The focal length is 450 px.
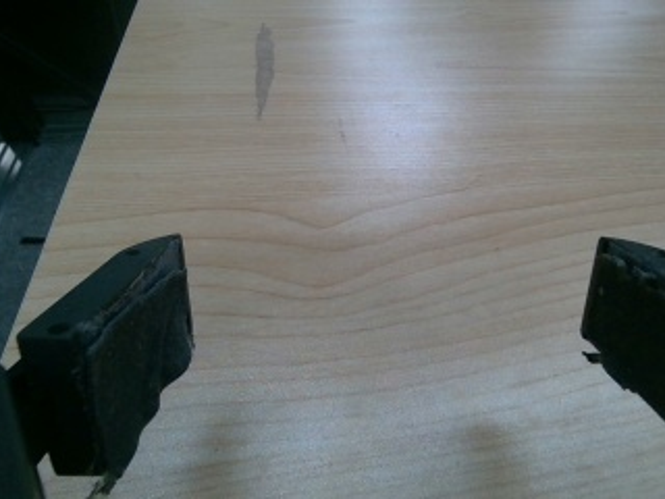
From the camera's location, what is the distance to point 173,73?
21.7cm

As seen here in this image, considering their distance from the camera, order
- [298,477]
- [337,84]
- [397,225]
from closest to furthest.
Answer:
1. [298,477]
2. [397,225]
3. [337,84]

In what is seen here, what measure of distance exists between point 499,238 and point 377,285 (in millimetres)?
48

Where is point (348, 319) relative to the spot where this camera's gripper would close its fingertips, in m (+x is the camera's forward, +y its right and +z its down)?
(0.020, -0.007, 0.013)

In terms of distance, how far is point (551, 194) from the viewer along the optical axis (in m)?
0.169

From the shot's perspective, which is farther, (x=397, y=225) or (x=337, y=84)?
(x=337, y=84)

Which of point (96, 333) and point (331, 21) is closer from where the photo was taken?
point (96, 333)

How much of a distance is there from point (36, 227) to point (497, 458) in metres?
1.156

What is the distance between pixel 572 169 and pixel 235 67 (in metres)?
0.161

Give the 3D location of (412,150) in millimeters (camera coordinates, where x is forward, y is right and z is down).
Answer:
(184, 33, -40)

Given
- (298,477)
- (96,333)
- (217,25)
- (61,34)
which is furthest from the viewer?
(61,34)

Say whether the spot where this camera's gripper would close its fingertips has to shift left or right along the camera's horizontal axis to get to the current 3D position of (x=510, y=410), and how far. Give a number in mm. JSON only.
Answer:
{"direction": "right", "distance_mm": 35}

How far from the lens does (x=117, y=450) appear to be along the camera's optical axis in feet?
0.228

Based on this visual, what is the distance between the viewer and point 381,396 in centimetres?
11.8

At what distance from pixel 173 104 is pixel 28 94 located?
48.32 inches

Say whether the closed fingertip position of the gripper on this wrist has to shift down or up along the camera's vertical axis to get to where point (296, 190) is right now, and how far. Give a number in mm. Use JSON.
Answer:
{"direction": "up", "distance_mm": 29}

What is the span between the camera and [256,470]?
0.349ft

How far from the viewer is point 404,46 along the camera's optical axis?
0.240m

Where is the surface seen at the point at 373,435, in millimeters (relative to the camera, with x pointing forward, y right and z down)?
(112, 10, 46)

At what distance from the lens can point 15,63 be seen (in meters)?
1.074

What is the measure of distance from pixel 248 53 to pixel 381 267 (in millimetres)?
149

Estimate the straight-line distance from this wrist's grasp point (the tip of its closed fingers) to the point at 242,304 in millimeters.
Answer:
46

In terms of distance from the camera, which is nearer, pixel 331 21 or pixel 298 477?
pixel 298 477

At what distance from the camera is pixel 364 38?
0.246 metres

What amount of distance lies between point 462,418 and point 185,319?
7.3cm

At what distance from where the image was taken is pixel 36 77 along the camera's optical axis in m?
1.123

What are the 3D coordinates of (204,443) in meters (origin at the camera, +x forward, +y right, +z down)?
(0.110, -0.031, 0.047)
